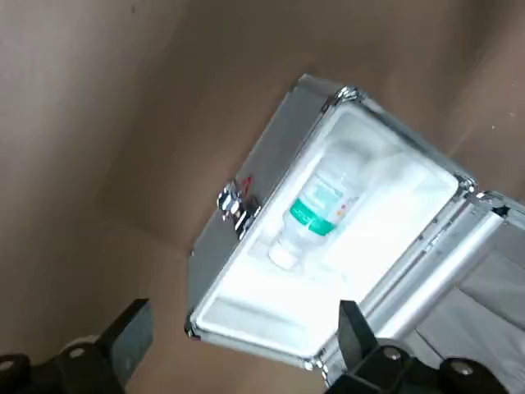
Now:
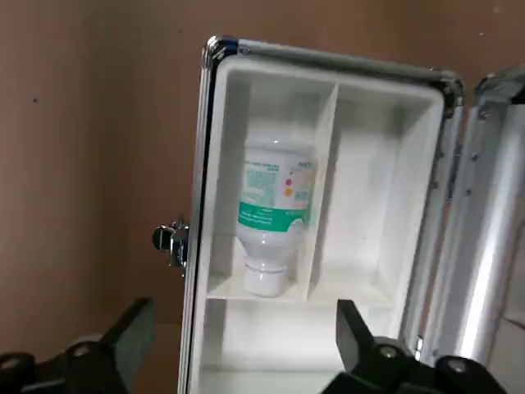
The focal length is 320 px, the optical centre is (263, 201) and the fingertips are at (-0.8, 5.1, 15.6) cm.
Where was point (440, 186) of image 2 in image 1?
[423, 240]
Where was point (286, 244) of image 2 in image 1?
[315, 242]
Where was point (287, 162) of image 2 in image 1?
[348, 193]
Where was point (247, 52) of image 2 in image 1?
[364, 105]
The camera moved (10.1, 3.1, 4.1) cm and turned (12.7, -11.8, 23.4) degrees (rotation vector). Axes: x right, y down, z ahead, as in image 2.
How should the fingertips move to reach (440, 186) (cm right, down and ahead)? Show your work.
Same point in image 1: (423, 240)
Lens distortion: small
Without the rotation = (423, 240) rotated by (-12.7, 11.8, -23.4) degrees = (540, 229)
Parallax in x = 540 - 440 = 100 px
Pixels from centre = 540 - 263 = 277 px
Depth = (focal length * move right - pixels from centre * move ahead) / parallax = (320 * 10.1 - 277 * 4.1) / 100 = (3232 - 1135.7) / 100 = 2096.3 / 100 = 21.0 cm
Right of the camera = (x - centre x) * depth / focal length = (440 - 263) * 21.0 / 320 = 11.6 cm
Down from the camera = (y - centre y) * depth / focal length = (186 - 201) * 21.0 / 320 = -1.0 cm
Offset = (right, down, depth) - fingertips = (11.6, -1.0, 21.0) - (-0.8, 5.1, 15.6) = (12.4, -6.1, 5.4) cm
Would closing now pinch that exact spot? no
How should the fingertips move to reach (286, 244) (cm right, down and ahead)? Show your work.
Same point in image 1: (315, 242)
Lens distortion: small
Without the rotation = (315, 242) rotated by (-12.7, 11.8, -23.4) degrees = (418, 279)
Parallax in x = 418 - 286 = 132 px
Pixels from centre = 418 - 263 = 155 px
Depth = (focal length * move right - pixels from centre * move ahead) / parallax = (320 * 10.1 - 155 * 4.1) / 132 = (3232 - 635.5) / 132 = 2596.5 / 132 = 19.7 cm
Right of the camera = (x - centre x) * depth / focal length = (286 - 263) * 19.7 / 320 = 1.4 cm
Down from the camera = (y - centre y) * depth / focal length = (244 - 201) * 19.7 / 320 = 2.6 cm
Offset = (right, down, depth) - fingertips = (1.4, 2.6, 19.7) - (-0.8, 5.1, 15.6) = (2.2, -2.5, 4.1) cm
Would closing now pinch that exact spot? no
